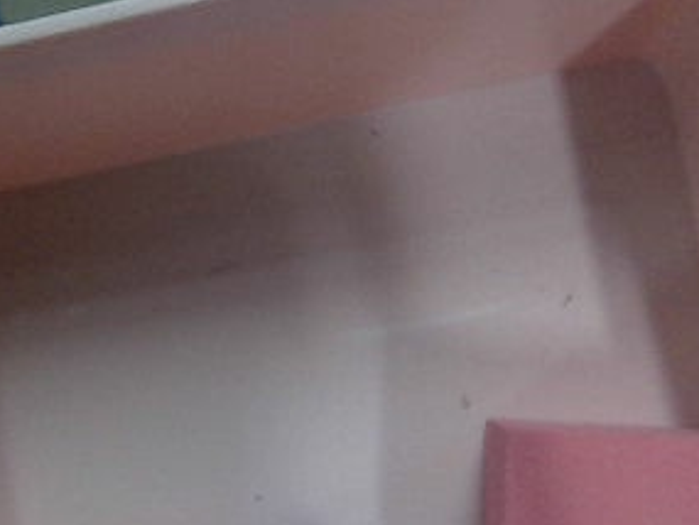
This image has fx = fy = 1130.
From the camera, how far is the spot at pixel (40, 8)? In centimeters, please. 33.5 cm
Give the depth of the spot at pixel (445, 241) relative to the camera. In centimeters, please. 32.1 cm
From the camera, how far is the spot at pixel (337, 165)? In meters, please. 0.324 m
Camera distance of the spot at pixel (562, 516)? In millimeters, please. 254 mm
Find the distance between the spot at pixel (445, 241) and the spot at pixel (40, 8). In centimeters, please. 14.0 cm
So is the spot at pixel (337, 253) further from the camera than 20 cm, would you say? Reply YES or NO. YES
